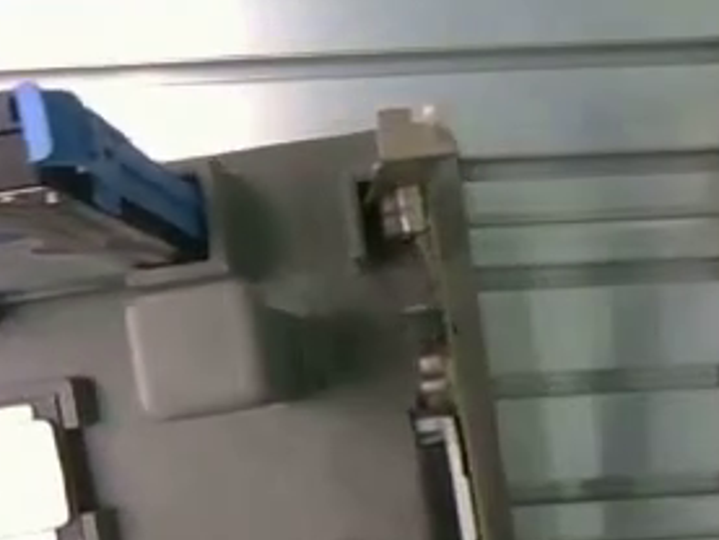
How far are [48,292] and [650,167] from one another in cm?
21.8

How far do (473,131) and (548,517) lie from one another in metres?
0.146

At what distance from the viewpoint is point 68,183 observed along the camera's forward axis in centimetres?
24.1

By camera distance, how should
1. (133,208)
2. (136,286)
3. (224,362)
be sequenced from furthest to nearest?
(136,286), (133,208), (224,362)

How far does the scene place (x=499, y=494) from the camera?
36.7 centimetres

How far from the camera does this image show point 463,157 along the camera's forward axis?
1.257ft

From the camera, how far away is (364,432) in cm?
36.5

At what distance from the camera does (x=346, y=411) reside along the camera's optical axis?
366mm

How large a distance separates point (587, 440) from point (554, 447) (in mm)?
13

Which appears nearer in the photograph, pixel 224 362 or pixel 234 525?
pixel 224 362

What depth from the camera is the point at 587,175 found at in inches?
14.89

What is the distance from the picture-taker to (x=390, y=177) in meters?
0.276

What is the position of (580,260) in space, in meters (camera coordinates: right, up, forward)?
(0.082, 0.003, 0.375)

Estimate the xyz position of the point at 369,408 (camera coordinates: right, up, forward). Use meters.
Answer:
(0.004, -0.050, 0.365)

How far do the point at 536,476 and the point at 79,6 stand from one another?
0.240 metres

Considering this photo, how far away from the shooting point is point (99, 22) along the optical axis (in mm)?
400

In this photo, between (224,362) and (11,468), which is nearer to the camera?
(224,362)

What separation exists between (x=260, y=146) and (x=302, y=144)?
0.58 inches

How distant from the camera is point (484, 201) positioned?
38.1 cm

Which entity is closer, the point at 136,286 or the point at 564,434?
the point at 136,286

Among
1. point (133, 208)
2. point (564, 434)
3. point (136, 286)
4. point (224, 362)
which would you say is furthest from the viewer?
point (564, 434)

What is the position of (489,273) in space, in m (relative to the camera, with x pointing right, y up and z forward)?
(0.048, -0.002, 0.378)
